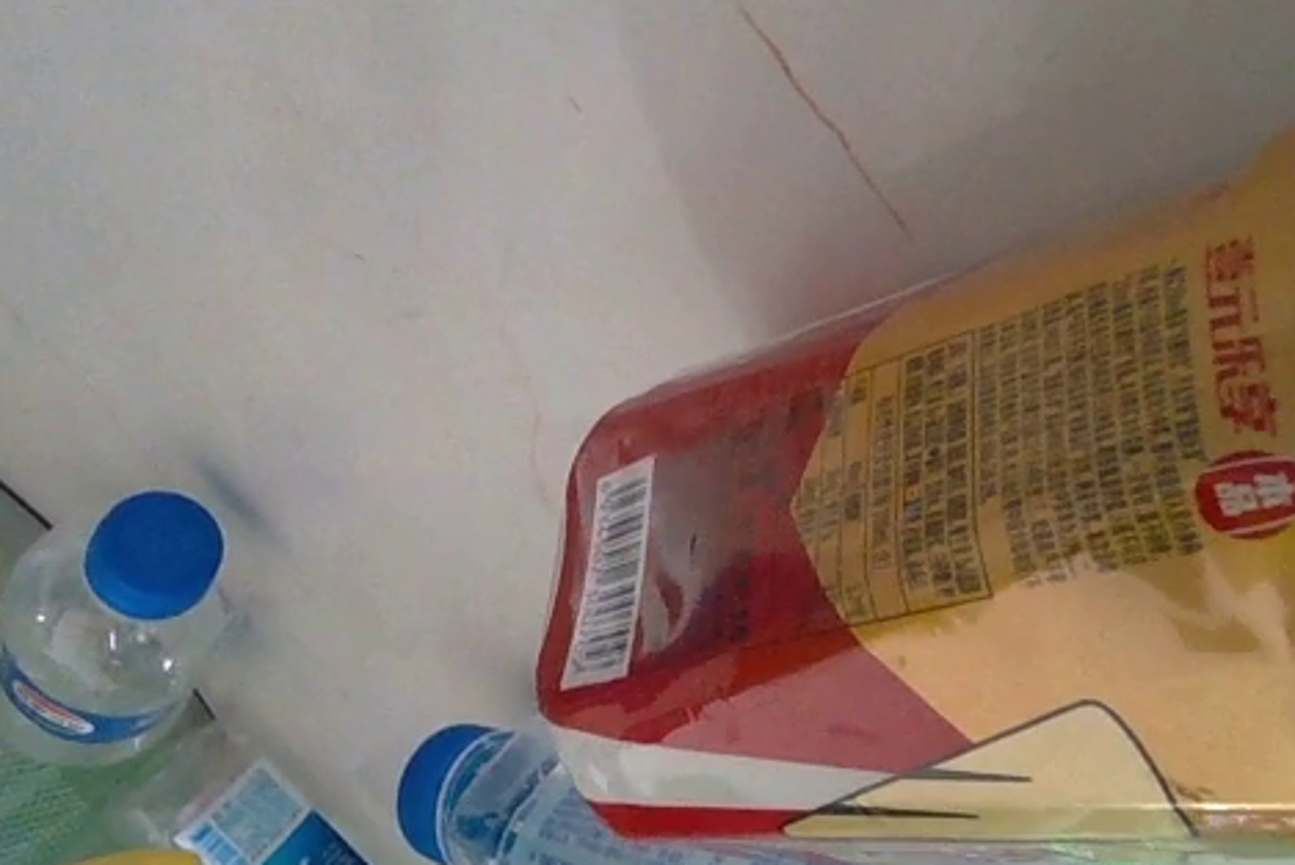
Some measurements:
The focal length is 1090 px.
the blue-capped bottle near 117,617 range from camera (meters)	0.28
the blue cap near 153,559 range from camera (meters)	0.27
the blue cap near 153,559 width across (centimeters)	3
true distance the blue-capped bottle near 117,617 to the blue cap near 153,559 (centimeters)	2
